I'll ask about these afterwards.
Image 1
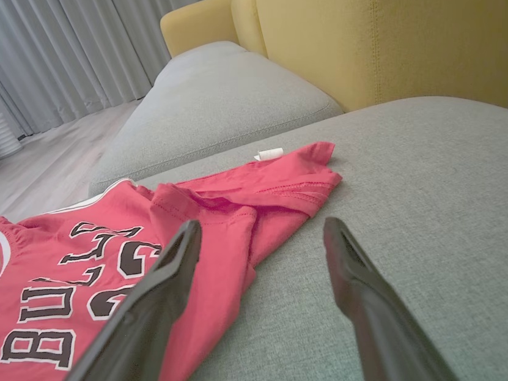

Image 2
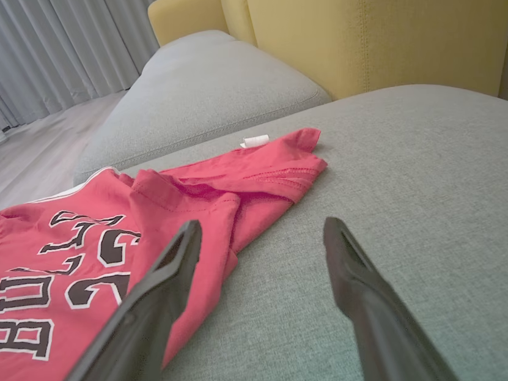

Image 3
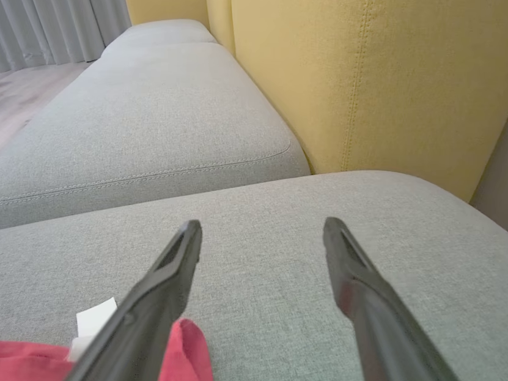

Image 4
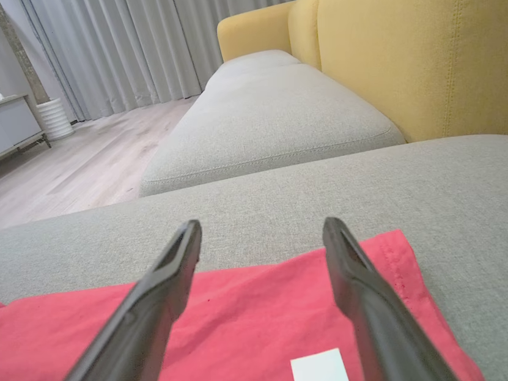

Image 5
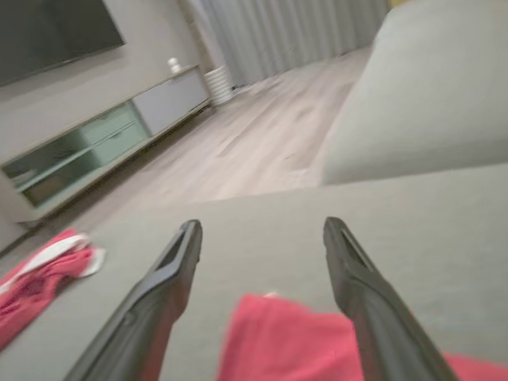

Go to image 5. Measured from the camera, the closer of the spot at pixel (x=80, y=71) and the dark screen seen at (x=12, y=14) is the dark screen seen at (x=12, y=14).
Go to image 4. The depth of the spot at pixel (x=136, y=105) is 146 inches.
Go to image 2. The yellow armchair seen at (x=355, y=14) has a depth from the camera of 20 inches.
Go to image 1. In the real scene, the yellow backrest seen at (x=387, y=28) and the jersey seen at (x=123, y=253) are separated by 20 inches, point to point.
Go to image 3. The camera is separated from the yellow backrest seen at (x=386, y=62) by 15 inches.
